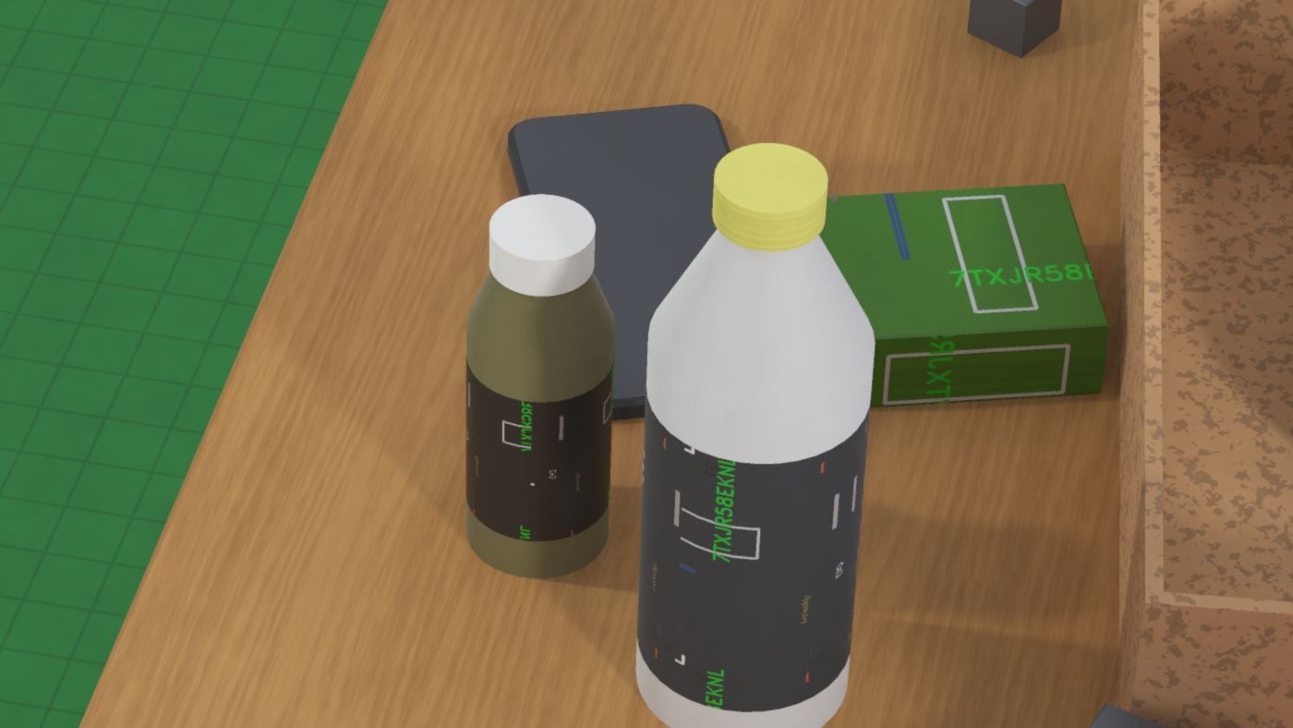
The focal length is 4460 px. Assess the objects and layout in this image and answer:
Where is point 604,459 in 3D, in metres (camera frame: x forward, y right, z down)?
(1.307, -0.012, 0.028)

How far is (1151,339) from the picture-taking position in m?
1.297

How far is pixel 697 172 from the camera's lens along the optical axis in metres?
1.460

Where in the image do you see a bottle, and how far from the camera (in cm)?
[754, 462], 119.9 cm

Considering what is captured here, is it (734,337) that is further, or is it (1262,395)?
(1262,395)

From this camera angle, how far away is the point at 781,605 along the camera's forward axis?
1.235 meters

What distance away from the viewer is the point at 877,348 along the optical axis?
1.368 m

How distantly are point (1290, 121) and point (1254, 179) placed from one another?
23 mm

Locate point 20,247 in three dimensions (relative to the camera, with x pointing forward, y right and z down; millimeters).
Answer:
(2777, -390, -73)

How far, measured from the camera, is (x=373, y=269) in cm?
143.0

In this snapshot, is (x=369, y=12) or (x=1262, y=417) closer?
(x=1262, y=417)

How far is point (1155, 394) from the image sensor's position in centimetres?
127.8

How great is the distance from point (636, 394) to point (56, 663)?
1180 mm

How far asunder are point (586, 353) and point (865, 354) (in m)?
0.103

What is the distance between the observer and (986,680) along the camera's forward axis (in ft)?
4.245

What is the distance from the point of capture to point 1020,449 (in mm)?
1372

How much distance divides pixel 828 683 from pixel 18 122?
168.8 centimetres

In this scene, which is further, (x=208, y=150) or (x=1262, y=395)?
(x=208, y=150)
